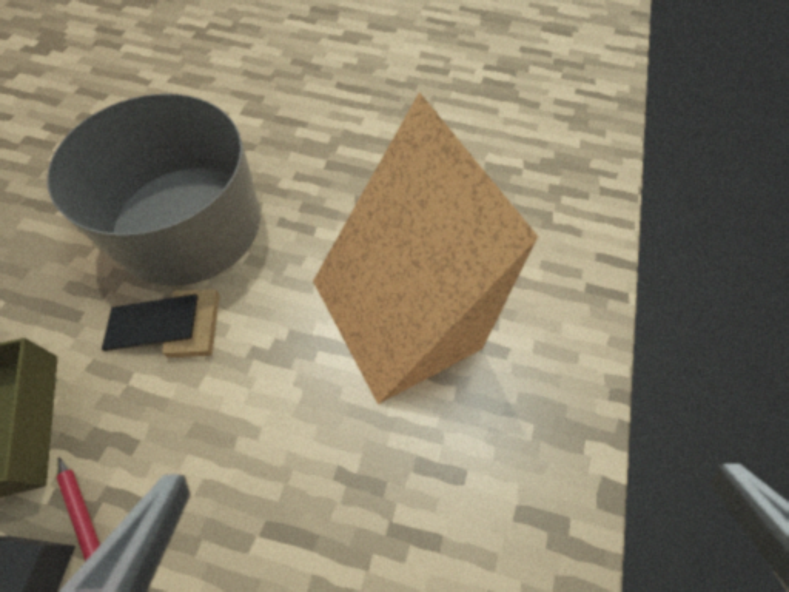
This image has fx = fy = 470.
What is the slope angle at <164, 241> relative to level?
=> 87 deg
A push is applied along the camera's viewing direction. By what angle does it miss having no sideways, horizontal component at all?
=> 28 deg
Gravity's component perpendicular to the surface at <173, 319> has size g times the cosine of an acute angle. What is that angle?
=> 12 deg
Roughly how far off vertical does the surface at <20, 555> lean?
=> 90 deg
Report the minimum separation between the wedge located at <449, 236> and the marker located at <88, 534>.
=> 8.6in
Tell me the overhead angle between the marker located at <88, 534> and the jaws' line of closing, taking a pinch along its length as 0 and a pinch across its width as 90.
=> 56 deg
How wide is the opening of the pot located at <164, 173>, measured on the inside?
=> 6.0in
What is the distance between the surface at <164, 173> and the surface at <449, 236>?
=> 13.7in
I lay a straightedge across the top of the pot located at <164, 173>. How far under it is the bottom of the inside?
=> 3.5in
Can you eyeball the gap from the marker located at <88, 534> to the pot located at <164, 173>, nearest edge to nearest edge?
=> 6.2in
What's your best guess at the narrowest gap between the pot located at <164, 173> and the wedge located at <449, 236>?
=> 2.9in
